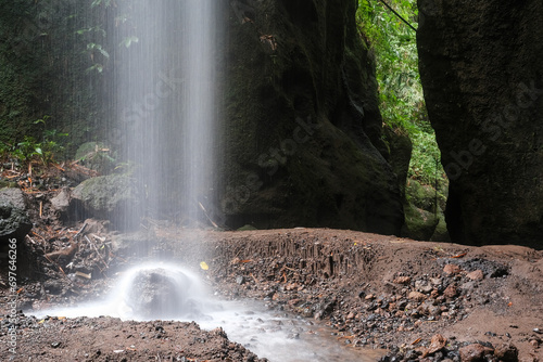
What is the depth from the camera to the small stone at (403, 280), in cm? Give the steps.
Edge pixels: (394, 279), (410, 282)
True size parallel to the image plane ≈ 15.2 cm
Size in the image = √((410 − 394)² + (282 − 279)²) = 16 px
Focal length ≈ 430 px
Distance from the camera = focal length × true size / size in the image = 430 × 15.2 / 16 = 408.5 cm
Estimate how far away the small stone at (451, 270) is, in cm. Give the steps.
Edge pixels: (442, 270), (461, 270)
True size parallel to the image plane ≈ 16.8 cm
Size in the image = 461 − 442 = 19 px
Distance from the camera = focal length × true size / size in the image = 430 × 16.8 / 19 = 380.2 cm
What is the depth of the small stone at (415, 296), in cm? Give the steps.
Edge pixels: (407, 294), (425, 297)
True size parallel to the image plane ≈ 16.5 cm
Size in the image = √((425 − 407)² + (297 − 294)²) = 18 px
Distance from the camera = focal length × true size / size in the image = 430 × 16.5 / 18 = 394.2 cm
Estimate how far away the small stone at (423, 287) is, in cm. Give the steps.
Edge pixels: (415, 286), (433, 286)
True size parallel to the image plane ≈ 16.6 cm
Size in the image = 433 − 415 = 18 px
Distance from the camera = focal length × true size / size in the image = 430 × 16.6 / 18 = 396.6 cm
